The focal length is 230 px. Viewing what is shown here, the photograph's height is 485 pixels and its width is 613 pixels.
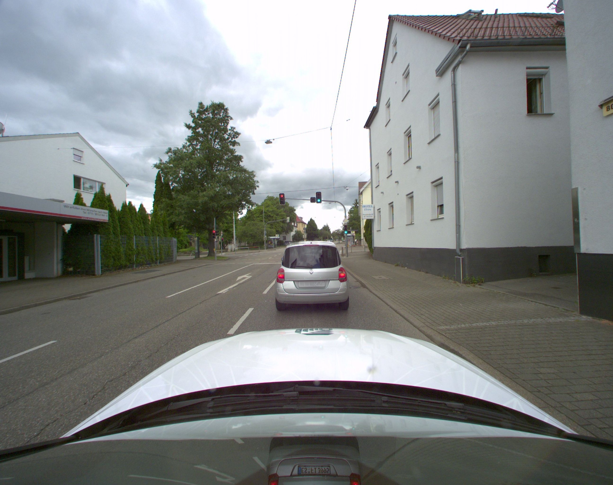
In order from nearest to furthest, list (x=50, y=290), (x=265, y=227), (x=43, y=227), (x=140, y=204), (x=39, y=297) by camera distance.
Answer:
(x=39, y=297)
(x=50, y=290)
(x=43, y=227)
(x=140, y=204)
(x=265, y=227)

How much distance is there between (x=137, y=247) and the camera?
1489cm

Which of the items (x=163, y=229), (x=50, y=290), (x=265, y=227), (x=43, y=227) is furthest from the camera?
(x=265, y=227)

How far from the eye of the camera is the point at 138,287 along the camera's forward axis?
9.23 m

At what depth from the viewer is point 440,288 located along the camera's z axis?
6555mm

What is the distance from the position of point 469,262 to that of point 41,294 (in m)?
14.0

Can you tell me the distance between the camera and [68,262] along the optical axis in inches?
491

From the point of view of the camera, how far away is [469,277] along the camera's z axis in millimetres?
6937

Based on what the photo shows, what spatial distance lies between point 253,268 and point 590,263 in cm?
1322

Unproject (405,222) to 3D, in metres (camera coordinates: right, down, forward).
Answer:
(4.59, -0.89, 11.11)

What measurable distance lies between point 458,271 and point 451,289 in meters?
1.27

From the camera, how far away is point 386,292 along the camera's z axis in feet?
21.2

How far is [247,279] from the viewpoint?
31.9ft

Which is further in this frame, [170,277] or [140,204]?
[140,204]

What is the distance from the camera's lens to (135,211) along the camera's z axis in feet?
49.6

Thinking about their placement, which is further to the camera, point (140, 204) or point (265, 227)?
point (265, 227)

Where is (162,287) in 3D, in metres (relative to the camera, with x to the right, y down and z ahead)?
(-5.73, 1.76, 8.88)

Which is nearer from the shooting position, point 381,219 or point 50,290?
point 50,290

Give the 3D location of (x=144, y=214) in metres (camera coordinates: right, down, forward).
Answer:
(-11.60, -1.83, 16.02)

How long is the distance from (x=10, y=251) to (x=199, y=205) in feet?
42.0

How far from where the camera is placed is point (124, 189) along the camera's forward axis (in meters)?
28.5

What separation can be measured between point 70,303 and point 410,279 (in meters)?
10.9

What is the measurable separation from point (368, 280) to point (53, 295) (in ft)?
35.1
